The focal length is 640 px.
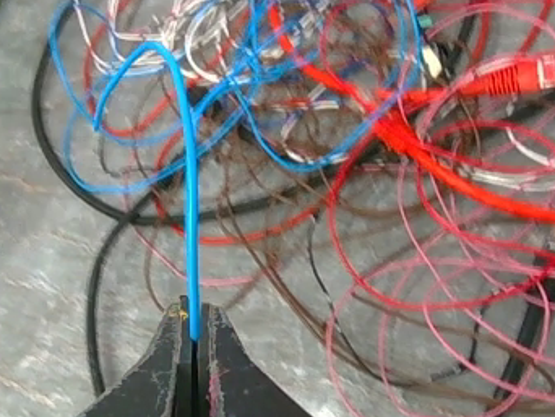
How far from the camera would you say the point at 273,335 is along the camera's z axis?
0.310 meters

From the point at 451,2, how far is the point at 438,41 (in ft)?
0.094

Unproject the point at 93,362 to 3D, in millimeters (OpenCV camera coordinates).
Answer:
(-97, 82, 325)

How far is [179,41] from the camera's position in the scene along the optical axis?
42.8cm

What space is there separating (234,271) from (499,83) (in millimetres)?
154

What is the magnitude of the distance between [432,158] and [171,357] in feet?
0.725

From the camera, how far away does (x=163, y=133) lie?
1.305 feet

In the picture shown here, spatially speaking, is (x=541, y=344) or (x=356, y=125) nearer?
(x=541, y=344)

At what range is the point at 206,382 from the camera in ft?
0.317

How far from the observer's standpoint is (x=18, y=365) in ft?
1.160

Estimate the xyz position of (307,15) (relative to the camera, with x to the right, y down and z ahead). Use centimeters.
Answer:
(1.7, -11.6, 39.1)

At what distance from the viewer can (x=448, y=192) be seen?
30.7 cm

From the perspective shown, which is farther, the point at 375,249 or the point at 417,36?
the point at 417,36

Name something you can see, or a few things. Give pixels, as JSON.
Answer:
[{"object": "thin blue wire", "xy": [189, 190]}]

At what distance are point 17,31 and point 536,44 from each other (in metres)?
0.394

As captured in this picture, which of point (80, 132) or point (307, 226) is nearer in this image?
point (307, 226)

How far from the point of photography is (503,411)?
25.8 centimetres

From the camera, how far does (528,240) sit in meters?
0.287
